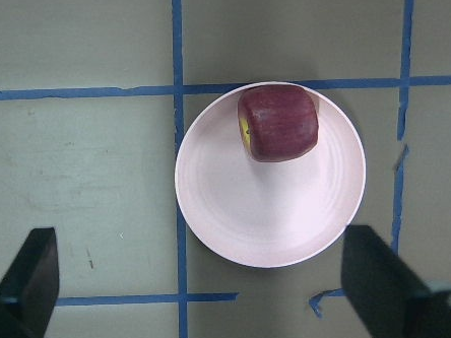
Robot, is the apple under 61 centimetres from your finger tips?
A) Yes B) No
A
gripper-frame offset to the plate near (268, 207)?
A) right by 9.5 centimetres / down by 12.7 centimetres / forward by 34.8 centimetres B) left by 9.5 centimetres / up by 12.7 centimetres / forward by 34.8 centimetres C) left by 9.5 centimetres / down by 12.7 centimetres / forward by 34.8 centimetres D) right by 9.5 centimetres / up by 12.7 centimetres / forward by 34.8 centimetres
A
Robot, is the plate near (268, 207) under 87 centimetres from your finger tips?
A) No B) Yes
B
